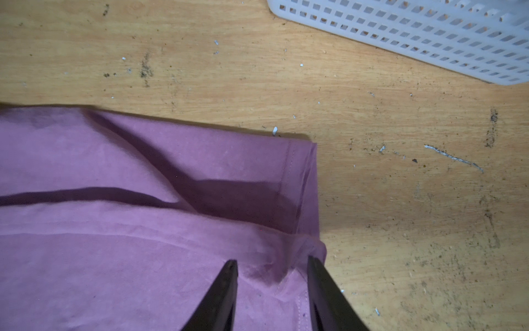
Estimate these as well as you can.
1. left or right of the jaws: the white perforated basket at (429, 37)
right
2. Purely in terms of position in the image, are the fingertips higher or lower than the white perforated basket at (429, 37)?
lower
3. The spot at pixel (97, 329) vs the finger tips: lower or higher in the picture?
lower
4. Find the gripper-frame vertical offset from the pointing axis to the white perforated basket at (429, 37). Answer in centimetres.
up by 10.9
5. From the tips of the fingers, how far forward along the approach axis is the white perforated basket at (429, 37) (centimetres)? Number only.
13.2
